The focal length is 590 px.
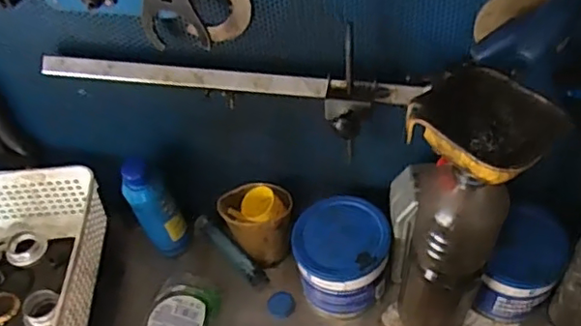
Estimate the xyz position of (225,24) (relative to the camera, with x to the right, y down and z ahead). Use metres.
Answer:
(-0.057, -0.123, 0.538)

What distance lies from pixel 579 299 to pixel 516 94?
25.6 centimetres

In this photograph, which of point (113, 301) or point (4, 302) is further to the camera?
point (113, 301)

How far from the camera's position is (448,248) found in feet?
1.635

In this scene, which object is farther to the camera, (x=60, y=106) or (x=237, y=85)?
(x=60, y=106)

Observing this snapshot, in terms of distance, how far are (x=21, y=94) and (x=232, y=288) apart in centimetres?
31.2

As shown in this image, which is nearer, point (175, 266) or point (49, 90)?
point (49, 90)

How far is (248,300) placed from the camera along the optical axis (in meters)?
0.697

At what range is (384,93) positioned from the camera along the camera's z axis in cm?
52.9

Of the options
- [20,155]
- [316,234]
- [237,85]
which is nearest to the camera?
[237,85]

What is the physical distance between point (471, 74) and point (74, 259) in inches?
16.77

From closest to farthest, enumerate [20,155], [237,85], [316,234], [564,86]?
[564,86] < [237,85] < [316,234] < [20,155]

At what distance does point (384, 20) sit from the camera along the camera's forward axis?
507mm

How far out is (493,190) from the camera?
0.468m

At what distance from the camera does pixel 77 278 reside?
616 millimetres

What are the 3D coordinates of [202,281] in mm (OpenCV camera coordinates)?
(-99, 135, 677)

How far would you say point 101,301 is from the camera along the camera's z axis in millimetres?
720

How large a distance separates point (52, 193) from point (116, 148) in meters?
0.092

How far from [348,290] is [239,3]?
0.303 meters

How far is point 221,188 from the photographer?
70.2 centimetres

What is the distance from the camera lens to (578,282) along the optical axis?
551 mm

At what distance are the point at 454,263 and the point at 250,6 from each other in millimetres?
286

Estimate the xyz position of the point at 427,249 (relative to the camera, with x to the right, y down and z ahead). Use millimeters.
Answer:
(123, 77, 516)
